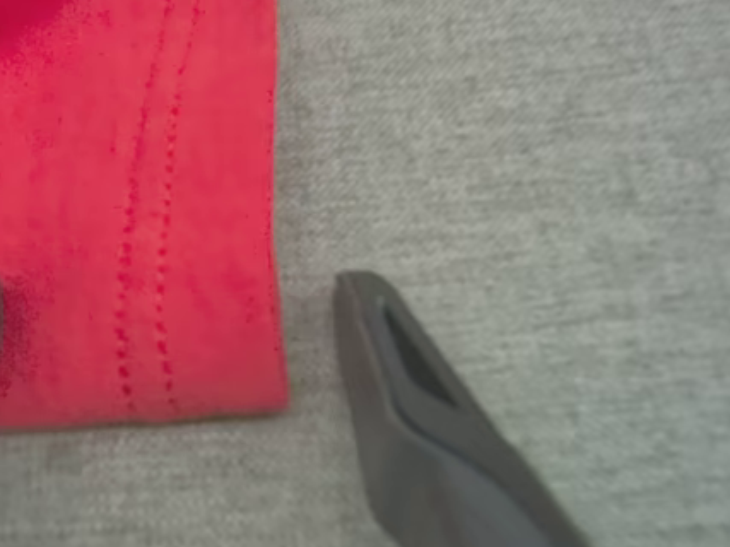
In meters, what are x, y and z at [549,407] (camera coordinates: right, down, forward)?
(0.021, 0.015, 0.107)

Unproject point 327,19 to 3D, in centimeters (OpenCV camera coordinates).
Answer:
(-0.5, -3.8, 12.9)

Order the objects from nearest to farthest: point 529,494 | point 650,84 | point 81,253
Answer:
point 529,494
point 81,253
point 650,84

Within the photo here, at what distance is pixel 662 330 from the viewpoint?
0.112 metres

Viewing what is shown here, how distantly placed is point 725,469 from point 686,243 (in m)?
0.028

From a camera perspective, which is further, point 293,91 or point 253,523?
point 293,91

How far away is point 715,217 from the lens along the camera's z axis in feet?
0.391

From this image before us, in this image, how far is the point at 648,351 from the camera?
0.111m

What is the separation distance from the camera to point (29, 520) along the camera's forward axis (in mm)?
95

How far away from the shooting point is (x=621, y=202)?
11.9 cm

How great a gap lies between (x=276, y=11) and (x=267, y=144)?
0.023 m

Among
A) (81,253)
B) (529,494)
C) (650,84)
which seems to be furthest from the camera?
(650,84)

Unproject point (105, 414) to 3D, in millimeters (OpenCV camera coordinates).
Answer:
(-31, 18, 100)

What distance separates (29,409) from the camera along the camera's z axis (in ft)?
0.327

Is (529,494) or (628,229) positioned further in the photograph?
(628,229)

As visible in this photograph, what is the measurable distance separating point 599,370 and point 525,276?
14mm

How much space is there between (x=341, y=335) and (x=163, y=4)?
0.057 meters

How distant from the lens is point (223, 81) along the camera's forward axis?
0.115 metres

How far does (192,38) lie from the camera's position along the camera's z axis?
118 millimetres

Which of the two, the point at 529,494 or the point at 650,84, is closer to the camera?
the point at 529,494

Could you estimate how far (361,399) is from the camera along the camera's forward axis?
3.74 inches

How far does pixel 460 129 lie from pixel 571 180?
15mm

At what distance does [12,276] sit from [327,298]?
1.61 inches
